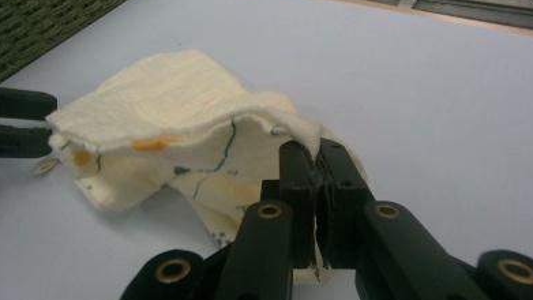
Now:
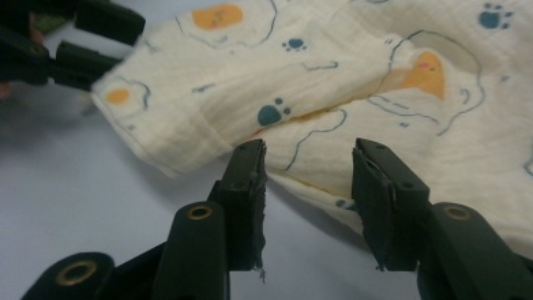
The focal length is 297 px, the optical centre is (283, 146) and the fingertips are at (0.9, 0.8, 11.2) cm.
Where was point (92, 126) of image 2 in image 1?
[44, 185]
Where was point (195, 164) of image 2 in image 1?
[136, 202]
